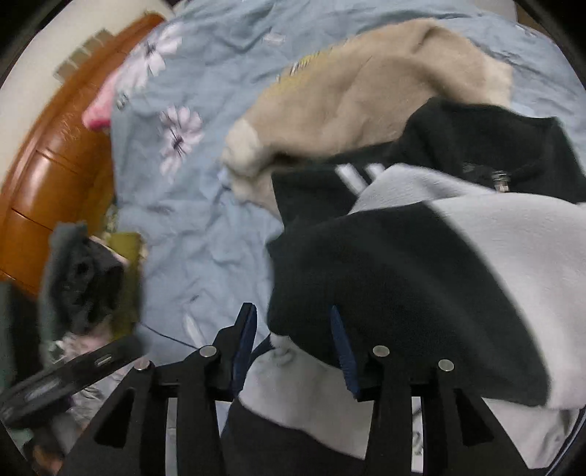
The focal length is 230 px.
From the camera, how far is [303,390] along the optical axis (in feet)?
0.575

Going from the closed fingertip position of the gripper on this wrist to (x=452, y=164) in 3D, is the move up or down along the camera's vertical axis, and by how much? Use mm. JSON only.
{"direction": "up", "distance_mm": 99}

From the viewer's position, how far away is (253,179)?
0.255 m

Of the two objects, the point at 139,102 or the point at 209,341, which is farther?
the point at 139,102

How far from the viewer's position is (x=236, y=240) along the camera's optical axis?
29.0 centimetres

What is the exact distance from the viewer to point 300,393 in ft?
0.575

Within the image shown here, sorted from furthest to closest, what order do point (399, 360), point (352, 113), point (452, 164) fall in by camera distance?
point (352, 113) > point (452, 164) > point (399, 360)

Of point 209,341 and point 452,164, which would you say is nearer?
point 452,164

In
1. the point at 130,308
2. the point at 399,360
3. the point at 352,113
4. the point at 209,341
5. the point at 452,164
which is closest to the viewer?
the point at 399,360

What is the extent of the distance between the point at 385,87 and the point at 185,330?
0.398 meters

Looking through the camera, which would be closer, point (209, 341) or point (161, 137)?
point (209, 341)

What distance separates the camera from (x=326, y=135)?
19.3 cm

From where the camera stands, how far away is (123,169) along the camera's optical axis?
42.1 centimetres

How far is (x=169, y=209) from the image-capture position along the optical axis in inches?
14.72

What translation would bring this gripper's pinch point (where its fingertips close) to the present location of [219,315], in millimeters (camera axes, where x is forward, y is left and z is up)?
(143, 96, -47)

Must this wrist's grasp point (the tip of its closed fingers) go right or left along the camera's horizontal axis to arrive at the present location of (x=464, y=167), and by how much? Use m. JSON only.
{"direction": "right", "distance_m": 0.125}

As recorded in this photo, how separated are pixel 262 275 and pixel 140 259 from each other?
296mm

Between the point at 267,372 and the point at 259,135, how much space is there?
24.0cm

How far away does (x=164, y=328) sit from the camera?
0.315 metres

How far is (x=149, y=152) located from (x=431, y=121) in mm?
546

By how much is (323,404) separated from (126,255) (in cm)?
40.2

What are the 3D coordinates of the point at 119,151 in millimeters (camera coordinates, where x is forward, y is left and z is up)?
(400, 440, 250)

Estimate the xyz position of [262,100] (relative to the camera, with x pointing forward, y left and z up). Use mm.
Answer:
(225, 37, 181)

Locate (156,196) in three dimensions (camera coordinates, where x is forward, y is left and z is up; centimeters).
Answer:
(40.3, 29.1, 11.6)

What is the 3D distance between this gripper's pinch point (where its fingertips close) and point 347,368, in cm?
5.8

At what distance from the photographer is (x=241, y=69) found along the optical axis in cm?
37.5

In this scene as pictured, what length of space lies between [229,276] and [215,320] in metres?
0.062
